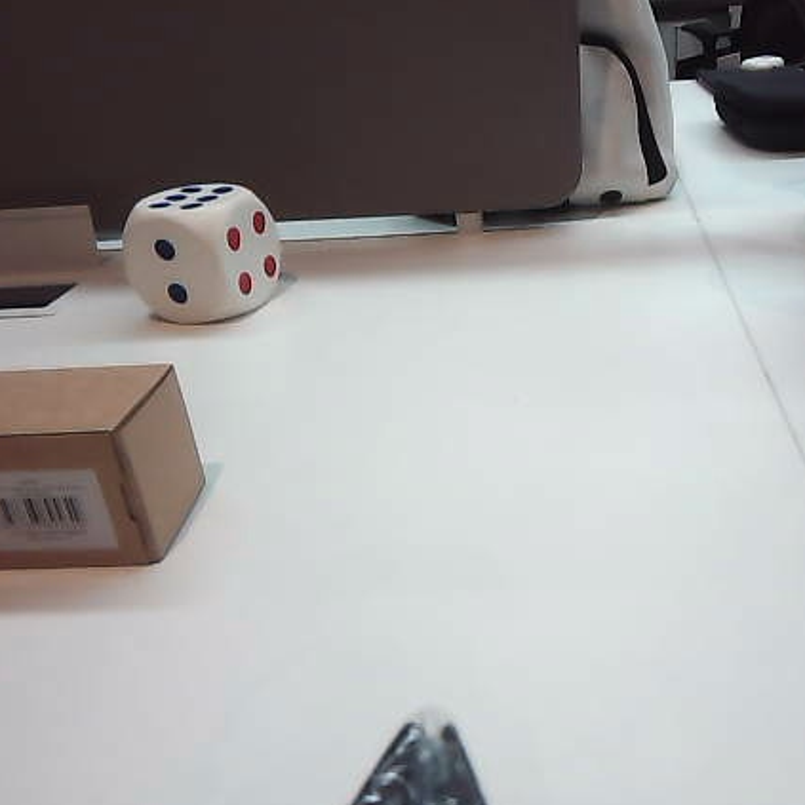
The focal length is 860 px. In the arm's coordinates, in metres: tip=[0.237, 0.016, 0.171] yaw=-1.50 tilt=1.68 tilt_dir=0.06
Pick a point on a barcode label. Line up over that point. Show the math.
Barcode label: at (27, 510)
Going straight down, the gripper lands: below the picture
Gap right in the picture ≈ -0.211 m
Gap up in the picture ≈ 0.239 m
Picture right, in the arm's axes = (cos(yaw), sin(yaw)) = (cos(-1.50), sin(-1.50)) = (0.071, -0.997)
Picture up, in the arm's axes = (-sin(yaw), cos(yaw)) = (0.997, 0.071)
Move = gap right * picture right + gap up * picture up = -0.211 * (0.071, -0.997) + 0.239 * (0.997, 0.071) = (0.223, 0.227) m
Goal = tip + move = (0.237, 0.016) + (0.223, 0.227) = (0.460, 0.243) m
Distance to move = sqrt(0.223^2 + 0.227^2) = 0.318 m
Lined up before the move (within 0.02 m)? 0.318 >= 0.02, so no
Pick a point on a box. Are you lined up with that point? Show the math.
Box: at (27, 467)
Going straight down, the gripper lands: below the picture
Gap right in the picture ≈ -0.204 m
Gap up in the picture ≈ 0.239 m
Picture right, in the arm's axes = (cos(yaw), sin(yaw)) = (cos(-1.50), sin(-1.50)) = (0.071, -0.997)
Picture up, in the arm's axes = (-sin(yaw), cos(yaw)) = (0.997, 0.071)
Move = gap right * picture right + gap up * picture up = -0.204 * (0.071, -0.997) + 0.239 * (0.997, 0.071) = (0.224, 0.220) m
Goal = tip + move = (0.237, 0.016) + (0.224, 0.220) = (0.461, 0.236) m
Distance to move = sqrt(0.224^2 + 0.220^2) = 0.314 m
Lined up (within 0.02 m)? 0.314 >= 0.02, so no
